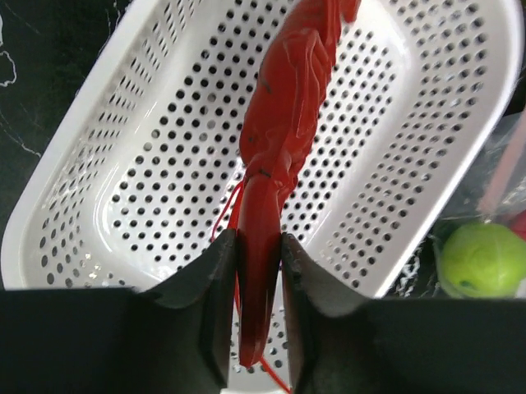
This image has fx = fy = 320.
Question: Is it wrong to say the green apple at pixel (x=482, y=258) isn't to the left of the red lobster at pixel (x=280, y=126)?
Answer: no

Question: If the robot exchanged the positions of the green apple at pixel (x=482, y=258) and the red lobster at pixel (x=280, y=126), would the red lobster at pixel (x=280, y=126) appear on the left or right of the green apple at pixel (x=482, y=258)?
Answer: right

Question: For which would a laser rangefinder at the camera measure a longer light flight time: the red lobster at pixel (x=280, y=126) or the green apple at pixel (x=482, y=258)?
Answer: the green apple

